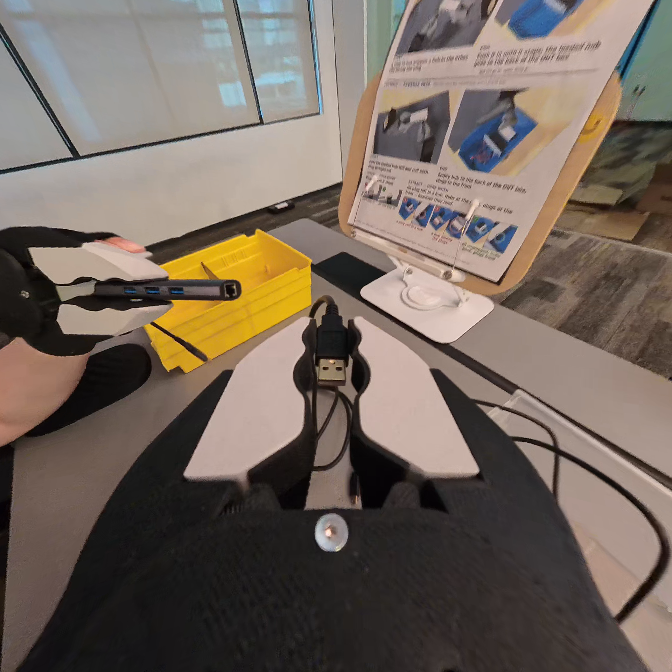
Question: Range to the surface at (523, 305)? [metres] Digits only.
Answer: 1.62

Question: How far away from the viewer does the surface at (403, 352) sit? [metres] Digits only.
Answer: 0.10

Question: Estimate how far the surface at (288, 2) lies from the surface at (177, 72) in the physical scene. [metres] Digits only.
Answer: 1.18

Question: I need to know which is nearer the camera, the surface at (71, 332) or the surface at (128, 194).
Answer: surface at (71, 332)

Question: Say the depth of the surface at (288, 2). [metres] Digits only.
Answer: 2.43

